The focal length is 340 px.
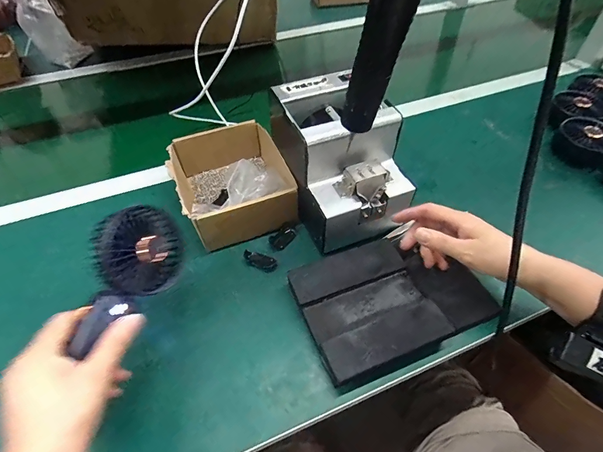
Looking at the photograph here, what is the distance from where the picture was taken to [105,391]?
0.890 ft

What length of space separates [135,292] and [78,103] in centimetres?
84.7

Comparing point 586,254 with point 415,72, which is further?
point 415,72

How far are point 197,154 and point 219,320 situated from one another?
369 millimetres

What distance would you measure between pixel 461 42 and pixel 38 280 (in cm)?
137.3

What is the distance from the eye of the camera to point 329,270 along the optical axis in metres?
0.418

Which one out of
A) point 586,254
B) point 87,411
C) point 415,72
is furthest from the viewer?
point 415,72

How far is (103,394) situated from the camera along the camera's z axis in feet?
0.886

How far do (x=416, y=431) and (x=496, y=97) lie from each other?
2.044ft

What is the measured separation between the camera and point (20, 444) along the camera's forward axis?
236mm

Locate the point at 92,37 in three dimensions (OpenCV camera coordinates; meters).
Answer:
(-0.461, -0.416, 0.757)

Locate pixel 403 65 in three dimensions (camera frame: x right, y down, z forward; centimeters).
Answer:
(38.8, -61.3, 130.9)

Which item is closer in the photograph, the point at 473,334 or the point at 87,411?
the point at 87,411

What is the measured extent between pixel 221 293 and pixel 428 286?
0.257 m

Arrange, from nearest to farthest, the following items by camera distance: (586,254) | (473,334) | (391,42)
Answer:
(391,42), (473,334), (586,254)

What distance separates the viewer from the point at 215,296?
42.1 centimetres

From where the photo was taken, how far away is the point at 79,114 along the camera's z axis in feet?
3.161

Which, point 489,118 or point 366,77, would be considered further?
point 489,118

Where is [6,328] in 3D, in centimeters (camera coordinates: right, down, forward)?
(-35.5, 12.4, 41.4)

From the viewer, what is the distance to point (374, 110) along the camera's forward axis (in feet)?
1.101

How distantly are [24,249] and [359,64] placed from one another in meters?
0.495

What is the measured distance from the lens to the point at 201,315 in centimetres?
40.9

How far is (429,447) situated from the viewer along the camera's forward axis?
1.746 ft
